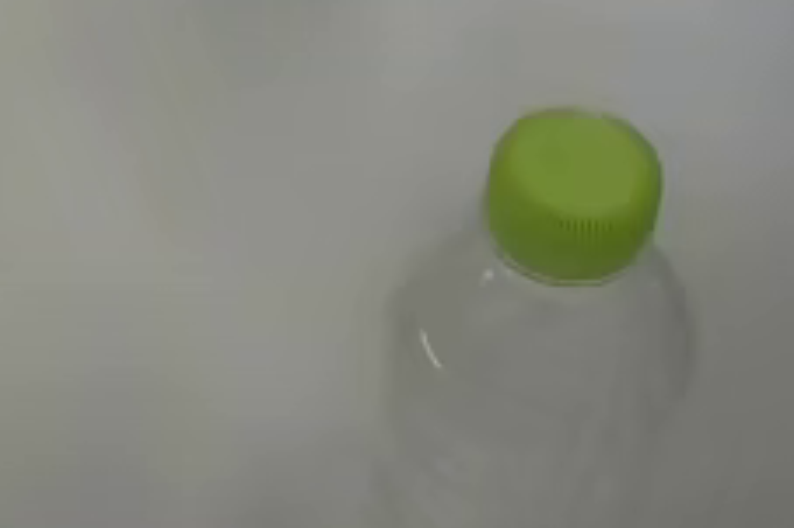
Which image direction, right or left, takes a centred tool toward the bottle at (529, 389)?
(1) right (2) left
=> 1
If the image is split into two equal columns numbered 0 and 1 from the left, which holds the yellow-green cap at (547, 194), column 0 or column 1?
(1) column 1 (2) column 0
=> 1
If a horizontal line swept up the image from its bottom edge, which would it touch first, the yellow-green cap at (547, 194) or the bottle at (529, 389)?
(1) the bottle (2) the yellow-green cap
=> 1
